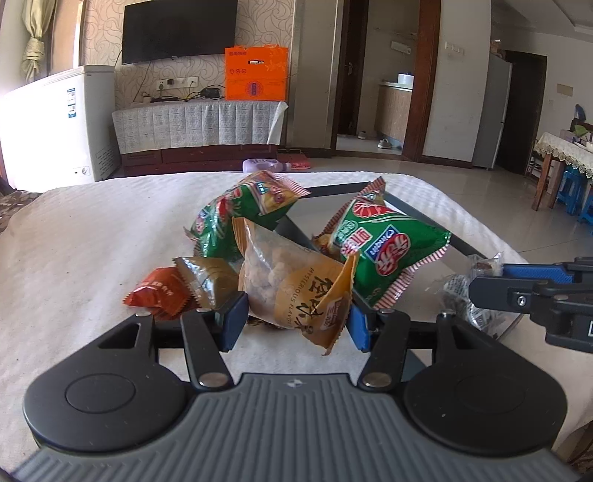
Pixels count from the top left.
- Give the pixel coordinates of the small red wrapped snack.
- (155, 292)
- Is there a black wall-mounted television in this image? Reply YES or NO.
- YES
- At which pixel can you see the orange cardboard box, and how far away, in inches?
- (256, 73), 63 inches
- Which of the spot at pixel (88, 296) and the spot at pixel (269, 65) is at the front, depth-wise?
- The spot at pixel (88, 296)
- Guess how far the spot at pixel (367, 40) is from the lens. Use inches.
- 117 inches
- Please compare the white textured cloth located at (92, 237) and the spot at pixel (117, 148) and say which is nearer to the camera.
- The white textured cloth located at (92, 237)
